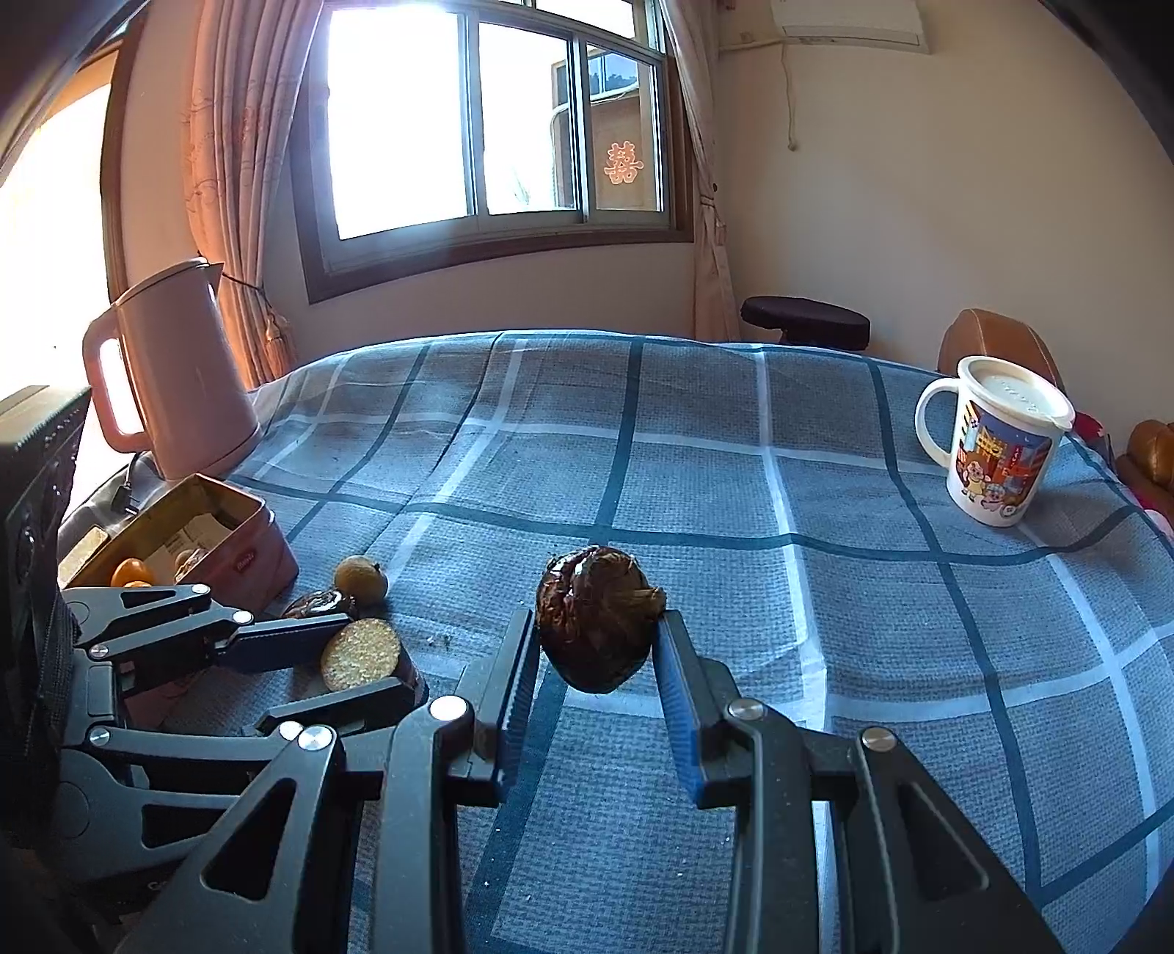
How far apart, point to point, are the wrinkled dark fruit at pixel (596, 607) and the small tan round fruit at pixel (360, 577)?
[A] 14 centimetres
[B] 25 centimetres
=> [A]
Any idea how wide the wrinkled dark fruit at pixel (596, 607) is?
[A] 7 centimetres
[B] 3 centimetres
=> [B]
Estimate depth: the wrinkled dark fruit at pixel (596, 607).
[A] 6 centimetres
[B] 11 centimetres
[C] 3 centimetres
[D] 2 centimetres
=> [B]
